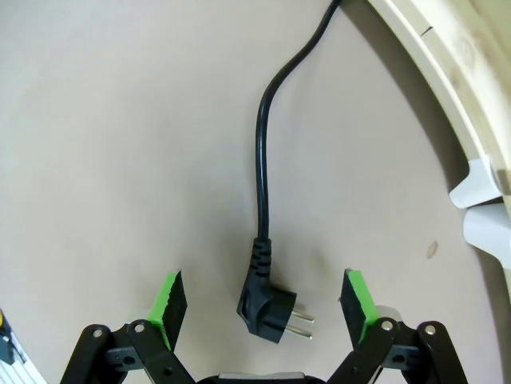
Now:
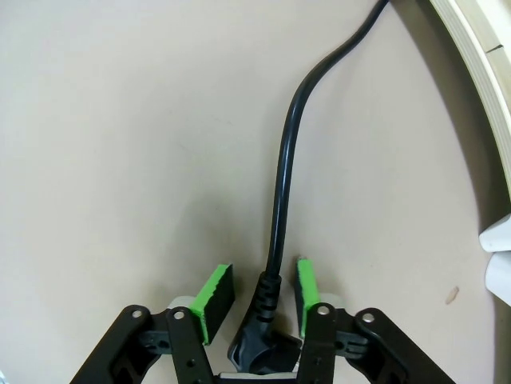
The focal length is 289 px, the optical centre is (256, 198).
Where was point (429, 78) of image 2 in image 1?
[381, 65]
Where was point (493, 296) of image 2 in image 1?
[474, 248]
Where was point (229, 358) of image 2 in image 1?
[238, 313]
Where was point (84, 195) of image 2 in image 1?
[106, 194]
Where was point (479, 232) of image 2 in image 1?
[448, 191]
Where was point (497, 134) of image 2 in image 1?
[442, 100]
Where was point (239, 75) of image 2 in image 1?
[220, 86]
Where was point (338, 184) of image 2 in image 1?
[310, 161]
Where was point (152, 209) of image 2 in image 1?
[162, 198]
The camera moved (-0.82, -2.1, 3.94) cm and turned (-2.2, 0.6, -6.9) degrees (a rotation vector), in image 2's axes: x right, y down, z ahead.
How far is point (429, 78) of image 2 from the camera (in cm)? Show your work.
Same point in image 1: (381, 65)
Lens distortion: too large to triangulate
Depth: about 17.0 cm
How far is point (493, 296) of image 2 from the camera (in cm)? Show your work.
Same point in image 1: (474, 248)
Lens distortion: too large to triangulate
Depth: about 18.2 cm
